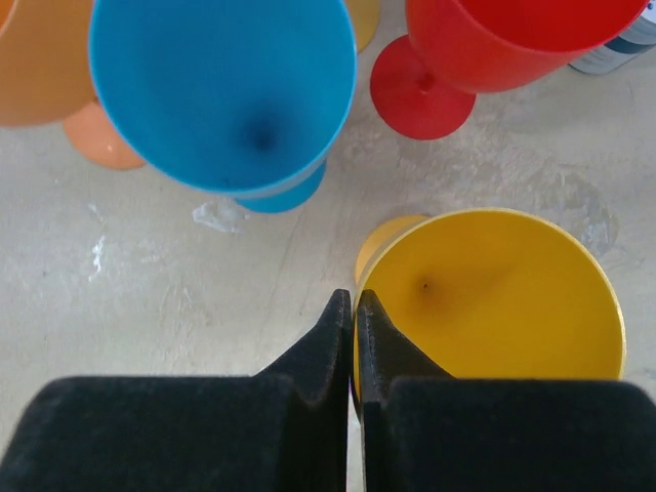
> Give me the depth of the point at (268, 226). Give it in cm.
30.6 cm
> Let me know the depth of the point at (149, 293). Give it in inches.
12.0 in
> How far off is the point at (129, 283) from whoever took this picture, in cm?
30.4 cm
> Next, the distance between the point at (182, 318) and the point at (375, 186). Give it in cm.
15.8 cm
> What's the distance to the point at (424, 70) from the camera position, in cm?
30.5 cm
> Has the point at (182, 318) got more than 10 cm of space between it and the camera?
yes
